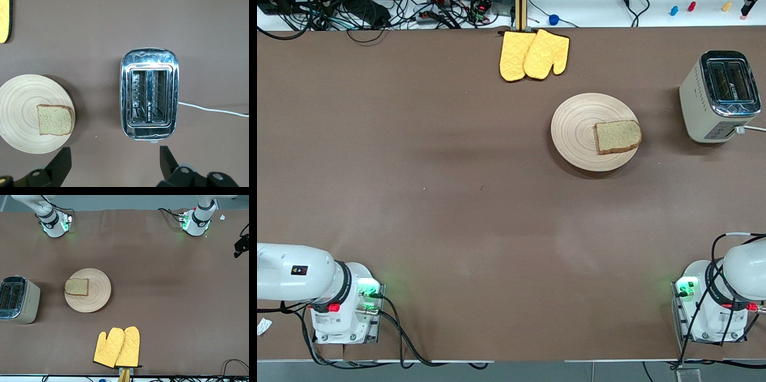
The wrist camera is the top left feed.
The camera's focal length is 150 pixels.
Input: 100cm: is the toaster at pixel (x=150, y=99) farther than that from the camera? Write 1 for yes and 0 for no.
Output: 0
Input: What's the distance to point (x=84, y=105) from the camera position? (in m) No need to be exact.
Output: 0.59m
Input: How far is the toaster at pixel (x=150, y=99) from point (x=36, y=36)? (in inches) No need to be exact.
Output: 19in
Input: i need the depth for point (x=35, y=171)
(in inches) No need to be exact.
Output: 4in
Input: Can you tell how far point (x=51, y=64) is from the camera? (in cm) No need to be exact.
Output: 56cm
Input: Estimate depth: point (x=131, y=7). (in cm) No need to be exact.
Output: 53cm
